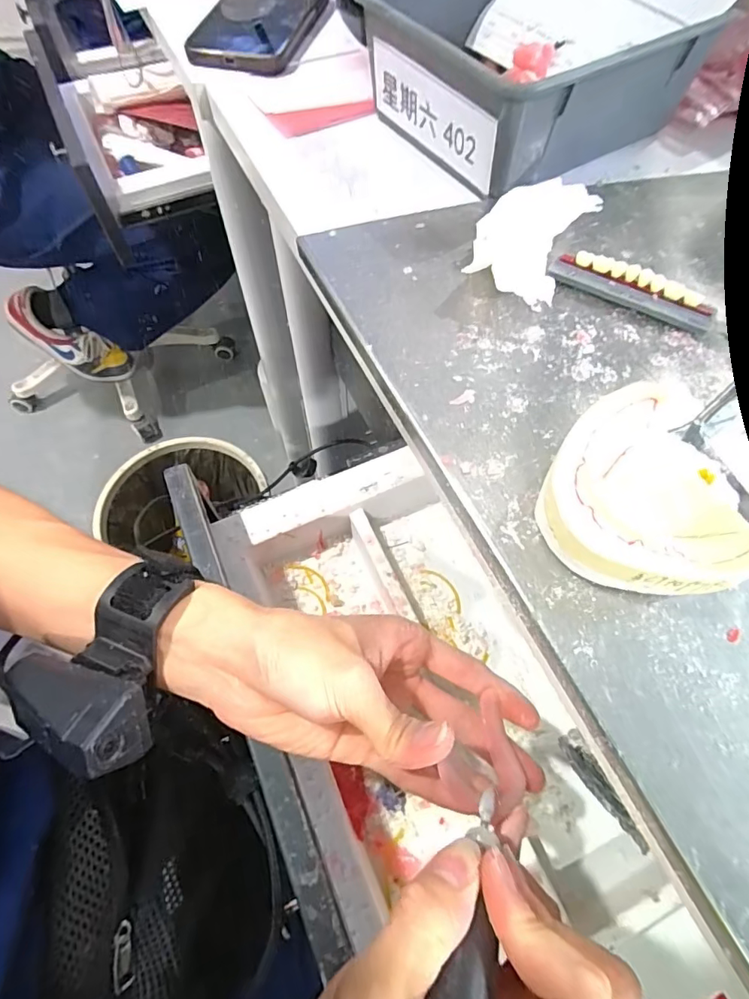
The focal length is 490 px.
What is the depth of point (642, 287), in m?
0.241
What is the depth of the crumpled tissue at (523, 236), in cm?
25.4
